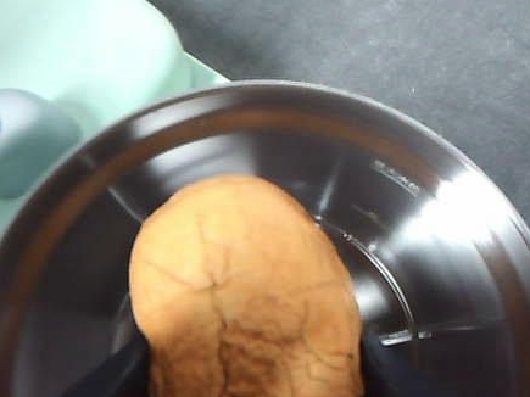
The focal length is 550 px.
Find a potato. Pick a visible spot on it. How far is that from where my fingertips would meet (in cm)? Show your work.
Where the fingertips would meet: pixel (256, 354), depth ≈ 12.3 cm
Potato: pixel (246, 312), depth ≈ 11.2 cm
Ahead = object depth − fingertip depth = 11.2 − 12.3 = -1.1 cm
Right of the fingertips ≈ -0.2 cm
Down from the fingertips ≈ -1.1 cm
Total distance = √(ahead² + right² + down²) = √((-1.1)² + (-0.2)² + (-1.1)²) = 1.6 cm
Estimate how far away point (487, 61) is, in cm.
30.7
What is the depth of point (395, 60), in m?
0.310
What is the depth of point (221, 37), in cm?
31.7
